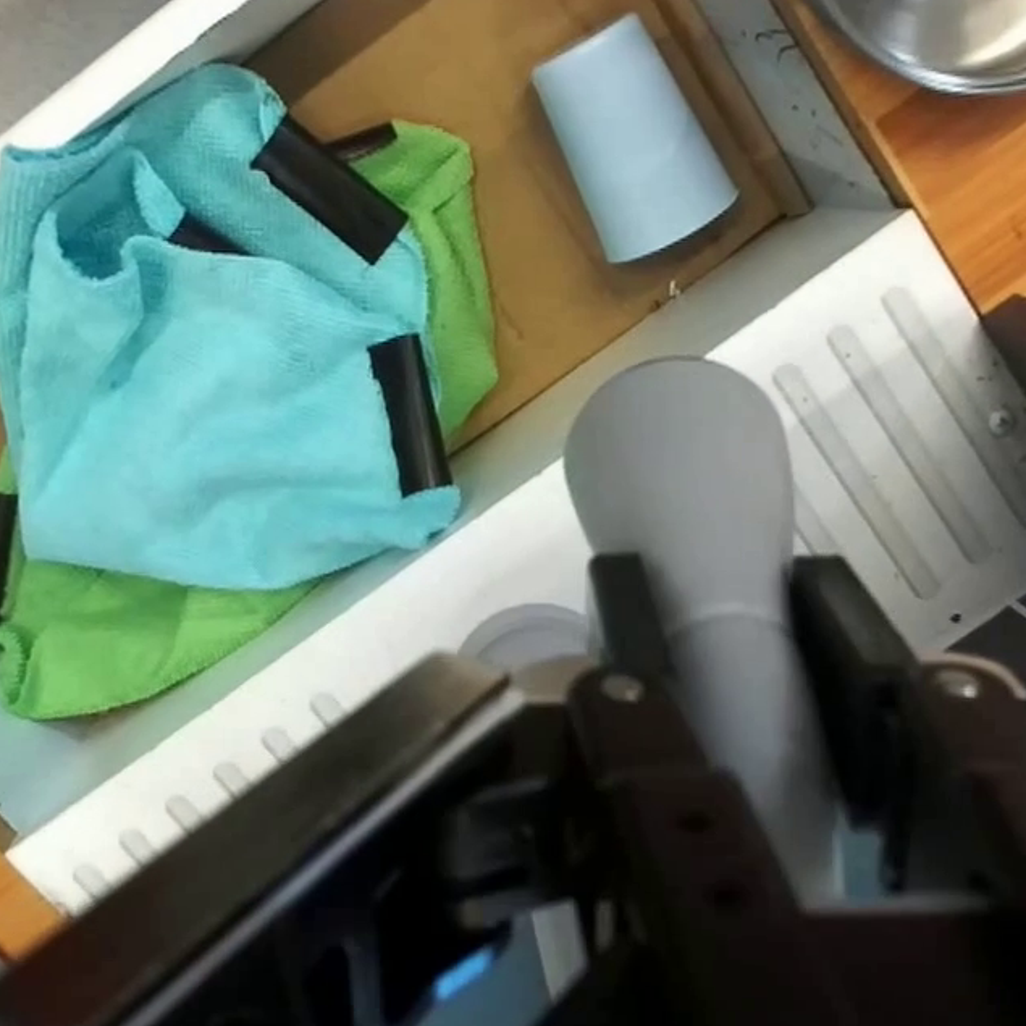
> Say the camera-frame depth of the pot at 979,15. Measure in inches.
Its depth is about 11.5 in.
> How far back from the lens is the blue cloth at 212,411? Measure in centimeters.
Roughly 36.8 cm.
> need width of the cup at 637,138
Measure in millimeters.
About 41 mm across.
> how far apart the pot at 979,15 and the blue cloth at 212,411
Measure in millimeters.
Close to 241 mm.
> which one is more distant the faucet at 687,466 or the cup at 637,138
The cup, I'd say.
